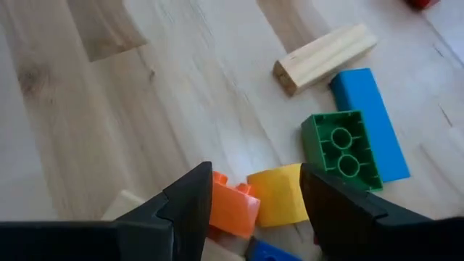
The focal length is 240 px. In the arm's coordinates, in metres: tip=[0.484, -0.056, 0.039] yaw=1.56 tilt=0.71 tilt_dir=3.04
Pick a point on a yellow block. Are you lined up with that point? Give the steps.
Yellow block: at (274, 183)
Where the gripper would land if lowered vertically: (250, 179)
Error right in the picture ≈ 0.012 m
Error up in the picture ≈ -0.003 m
Picture right, in the arm's axes = (cos(yaw), sin(yaw)) = (cos(1.56), sin(1.56)) = (0.011, 1.000)
Picture up, in the arm's axes = (-sin(yaw), cos(yaw)) = (-1.000, 0.011)
Move = error right · picture right + error up · picture up = 0.012 · (0.011, 1.000) + (-0.003) · (-1.000, 0.011) = (0.003, 0.012) m
New position = tip + move = (0.484, -0.056) + (0.003, 0.012) = (0.487, -0.044) m
Length of the move = √(0.003² + 0.012²) = 0.012 m
Lined up (within 0.02 m)? 0.012 < 0.02, so yes
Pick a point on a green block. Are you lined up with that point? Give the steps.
Green block: at (336, 138)
Where the gripper would land if lowered vertically: (250, 179)
Error right in the picture ≈ 0.052 m
Error up in the picture ≈ 0.025 m
Picture right, in the arm's axes = (cos(yaw), sin(yaw)) = (cos(1.56), sin(1.56)) = (0.011, 1.000)
Picture up, in the arm's axes = (-sin(yaw), cos(yaw)) = (-1.000, 0.011)
Move = error right · picture right + error up · picture up = 0.052 · (0.011, 1.000) + 0.025 · (-1.000, 0.011) = (-0.024, 0.052) m
New position = tip + move = (0.484, -0.056) + (-0.024, 0.052) = (0.460, -0.004) m
Length of the move = √((-0.024)² + 0.052²) = 0.057 m
Lined up (within 0.02 m)? 0.057 ≥ 0.02, so no
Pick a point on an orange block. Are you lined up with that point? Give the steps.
Orange block: at (235, 205)
Where the gripper would land if lowered vertically: (250, 179)
Error right in the picture ≈ -0.010 m
Error up in the picture ≈ -0.014 m
Picture right, in the arm's axes = (cos(yaw), sin(yaw)) = (cos(1.56), sin(1.56)) = (0.011, 1.000)
Picture up, in the arm's axes = (-sin(yaw), cos(yaw)) = (-1.000, 0.011)
Move = error right · picture right + error up · picture up = -0.010 · (0.011, 1.000) + (-0.014) · (-1.000, 0.011) = (0.014, -0.010) m
New position = tip + move = (0.484, -0.056) + (0.014, -0.010) = (0.498, -0.066) m
Length of the move = √(0.014² + (-0.010)²) = 0.017 m
Lined up (within 0.02 m)? 0.017 < 0.02, so yes
